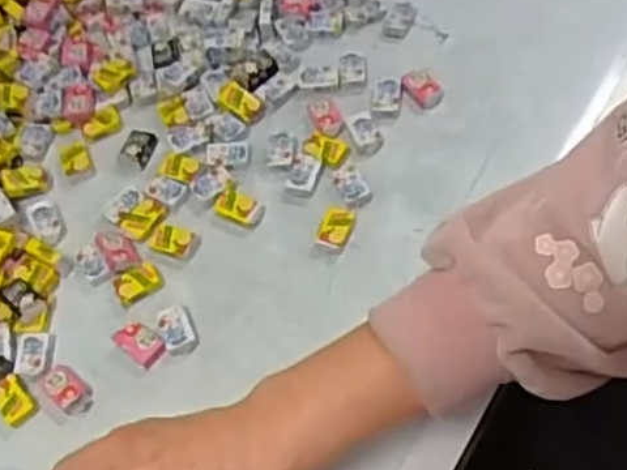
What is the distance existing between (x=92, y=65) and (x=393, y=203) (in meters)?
0.229

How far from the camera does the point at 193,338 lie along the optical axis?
47.2 centimetres

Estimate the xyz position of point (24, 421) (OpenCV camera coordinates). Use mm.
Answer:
(-157, 102, 459)

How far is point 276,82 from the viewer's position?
0.561m

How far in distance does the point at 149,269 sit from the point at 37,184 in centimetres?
10.0

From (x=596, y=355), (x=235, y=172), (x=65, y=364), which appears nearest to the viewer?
(x=596, y=355)

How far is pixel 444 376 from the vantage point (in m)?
0.356

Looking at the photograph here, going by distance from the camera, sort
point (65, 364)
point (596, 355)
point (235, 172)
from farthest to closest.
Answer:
point (235, 172) > point (65, 364) > point (596, 355)

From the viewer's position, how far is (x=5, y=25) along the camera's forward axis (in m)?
0.589

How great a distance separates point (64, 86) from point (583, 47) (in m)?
0.343

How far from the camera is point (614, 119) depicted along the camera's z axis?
342 millimetres

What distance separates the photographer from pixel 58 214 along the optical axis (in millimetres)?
528

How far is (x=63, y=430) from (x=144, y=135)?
19.6 cm

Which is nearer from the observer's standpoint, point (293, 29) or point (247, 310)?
point (247, 310)

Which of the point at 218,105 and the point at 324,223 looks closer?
the point at 324,223

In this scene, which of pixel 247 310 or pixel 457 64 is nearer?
pixel 247 310

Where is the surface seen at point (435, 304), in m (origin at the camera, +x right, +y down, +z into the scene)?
(0.053, 0.030, 0.356)

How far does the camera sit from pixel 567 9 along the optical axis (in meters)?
0.590

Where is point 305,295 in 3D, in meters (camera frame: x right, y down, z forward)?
(-0.004, 0.036, 0.486)

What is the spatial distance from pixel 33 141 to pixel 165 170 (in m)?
0.095

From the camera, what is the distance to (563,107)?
539 mm

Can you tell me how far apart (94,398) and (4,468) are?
58 mm

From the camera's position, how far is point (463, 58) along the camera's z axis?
1.844ft
